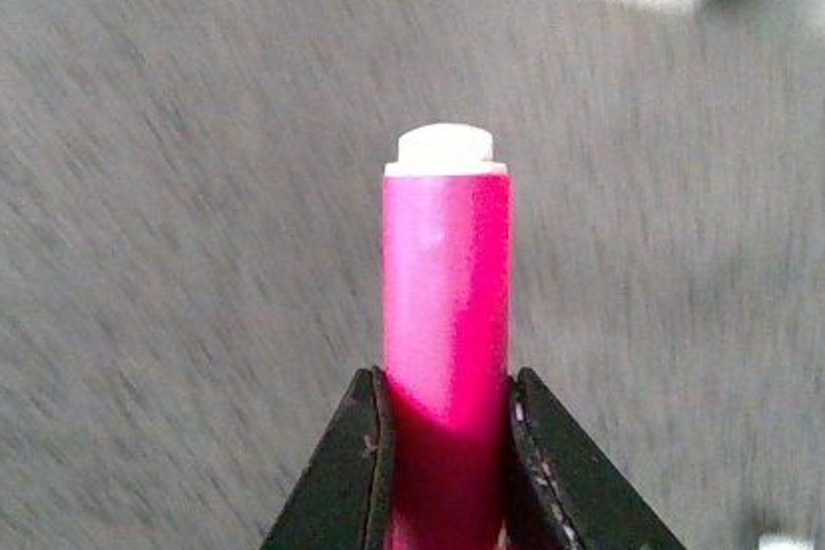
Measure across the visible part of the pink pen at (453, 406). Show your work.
True size ≈ 1.2 cm
Edges: (392, 405), (502, 407)
Size in pixels = √((502 - 392)² + (407 - 405)²) = 110 px
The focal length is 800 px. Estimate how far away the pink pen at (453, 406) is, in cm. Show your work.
Depth = focal length · true size / size in pixels = 800 · 1.2 / 110 = 8.7 cm
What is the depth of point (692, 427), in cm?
18.1
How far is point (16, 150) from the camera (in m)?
0.198
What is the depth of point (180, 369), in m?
0.179
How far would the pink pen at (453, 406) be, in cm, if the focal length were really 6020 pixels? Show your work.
Depth = focal length · true size / size in pixels = 6020 · 1.2 / 110 = 65.7 cm
